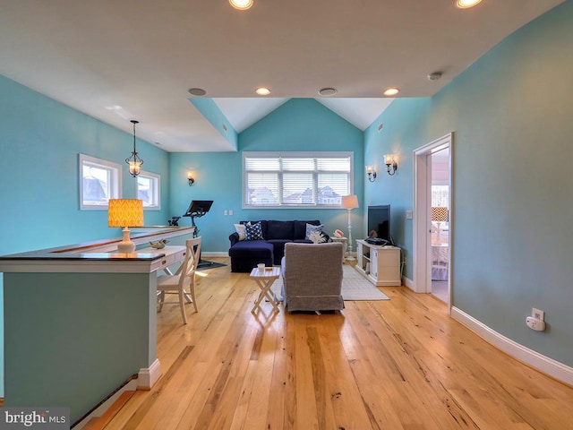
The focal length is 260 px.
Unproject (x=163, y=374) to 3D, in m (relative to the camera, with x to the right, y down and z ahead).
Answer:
(-0.92, 1.19, 1.98)

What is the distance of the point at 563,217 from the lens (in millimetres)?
1818

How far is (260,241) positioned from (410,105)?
375 cm

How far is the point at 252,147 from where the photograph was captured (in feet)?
21.9

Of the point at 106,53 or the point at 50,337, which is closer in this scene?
the point at 50,337

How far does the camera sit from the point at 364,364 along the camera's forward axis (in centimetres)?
208

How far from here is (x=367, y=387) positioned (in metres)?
1.81

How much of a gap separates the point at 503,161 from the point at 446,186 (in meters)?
3.94

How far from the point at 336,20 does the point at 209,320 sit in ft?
9.91

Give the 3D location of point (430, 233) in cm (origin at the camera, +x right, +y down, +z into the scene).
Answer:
(205, 26, 376)

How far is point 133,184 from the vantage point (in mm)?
5105

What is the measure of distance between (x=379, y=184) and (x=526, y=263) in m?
3.56

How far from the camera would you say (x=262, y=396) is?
5.66ft

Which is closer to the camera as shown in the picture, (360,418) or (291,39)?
(360,418)

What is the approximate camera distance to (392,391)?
1.77m

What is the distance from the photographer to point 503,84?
2.26 metres

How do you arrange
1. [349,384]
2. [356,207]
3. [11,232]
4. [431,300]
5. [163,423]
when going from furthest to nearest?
[356,207] → [431,300] → [11,232] → [349,384] → [163,423]

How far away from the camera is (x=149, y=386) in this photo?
1.82m

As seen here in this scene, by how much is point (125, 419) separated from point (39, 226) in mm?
2663

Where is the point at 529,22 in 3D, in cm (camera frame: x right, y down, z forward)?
(184, -145, 199)

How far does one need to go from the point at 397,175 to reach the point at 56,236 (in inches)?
197

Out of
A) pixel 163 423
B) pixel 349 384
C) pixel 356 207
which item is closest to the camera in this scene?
pixel 163 423

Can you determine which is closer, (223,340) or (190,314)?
(223,340)
